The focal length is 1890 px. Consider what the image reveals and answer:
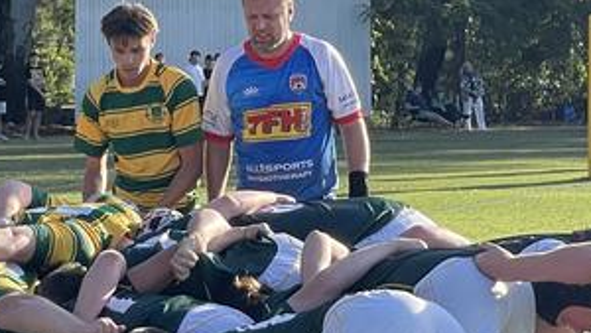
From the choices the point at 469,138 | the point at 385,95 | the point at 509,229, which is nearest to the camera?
the point at 509,229

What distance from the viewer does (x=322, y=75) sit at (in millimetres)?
9144

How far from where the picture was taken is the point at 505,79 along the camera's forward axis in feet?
166

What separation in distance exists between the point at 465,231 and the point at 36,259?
9551 millimetres

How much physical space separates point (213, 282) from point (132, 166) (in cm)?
241

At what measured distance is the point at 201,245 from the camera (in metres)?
7.07

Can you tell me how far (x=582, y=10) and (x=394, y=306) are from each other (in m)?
42.4

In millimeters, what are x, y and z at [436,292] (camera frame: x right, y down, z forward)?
(474, 424, 6400)

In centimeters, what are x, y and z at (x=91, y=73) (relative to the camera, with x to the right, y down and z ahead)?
(-395, -179, 3645)

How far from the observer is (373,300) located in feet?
19.4

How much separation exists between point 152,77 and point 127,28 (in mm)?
542

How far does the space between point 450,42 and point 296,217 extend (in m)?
40.9

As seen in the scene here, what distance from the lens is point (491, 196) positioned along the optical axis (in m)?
21.2

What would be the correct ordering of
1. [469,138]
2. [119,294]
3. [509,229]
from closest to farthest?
[119,294], [509,229], [469,138]

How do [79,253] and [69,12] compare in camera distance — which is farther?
[69,12]

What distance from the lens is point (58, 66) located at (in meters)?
54.4

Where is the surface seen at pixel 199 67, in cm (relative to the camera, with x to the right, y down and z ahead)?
(-180, -186, 3556)

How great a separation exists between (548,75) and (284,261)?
44234 millimetres

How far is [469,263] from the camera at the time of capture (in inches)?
253

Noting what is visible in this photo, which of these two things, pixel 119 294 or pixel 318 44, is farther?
pixel 318 44

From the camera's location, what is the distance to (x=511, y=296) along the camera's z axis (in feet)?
21.0

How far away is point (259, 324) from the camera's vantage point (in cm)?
649

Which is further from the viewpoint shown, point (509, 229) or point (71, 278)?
point (509, 229)
